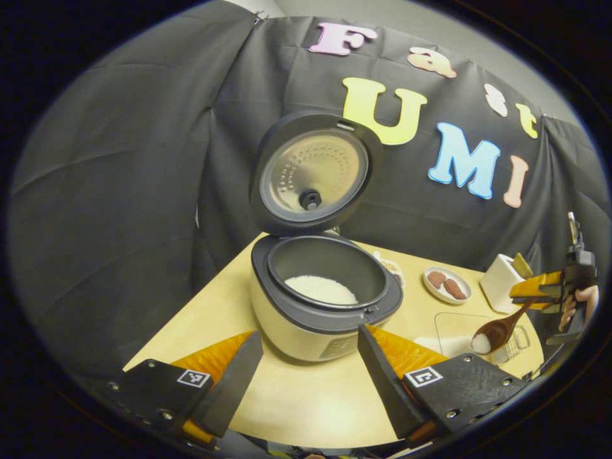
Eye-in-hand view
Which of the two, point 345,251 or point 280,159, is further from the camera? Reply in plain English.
Point 345,251 is further.

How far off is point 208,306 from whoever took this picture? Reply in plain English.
That's 37.8cm.

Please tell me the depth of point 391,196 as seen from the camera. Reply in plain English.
Maybe 79.0cm.

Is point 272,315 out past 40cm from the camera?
no

